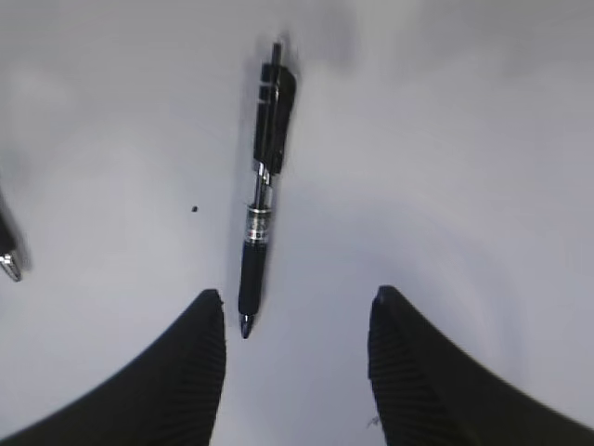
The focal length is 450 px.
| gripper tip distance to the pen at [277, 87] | 0.111m. |
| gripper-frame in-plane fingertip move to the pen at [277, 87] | 0.005m to the left and 0.037m up. |
